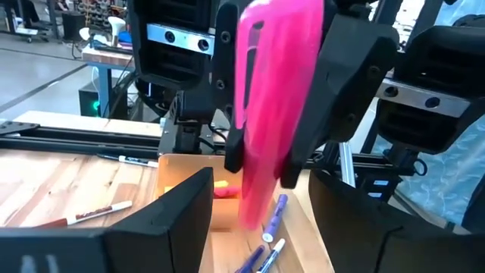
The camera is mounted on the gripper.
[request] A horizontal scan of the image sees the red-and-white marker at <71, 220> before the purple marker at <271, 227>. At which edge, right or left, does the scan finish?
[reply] Right
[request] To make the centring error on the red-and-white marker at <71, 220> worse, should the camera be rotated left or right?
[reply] Right
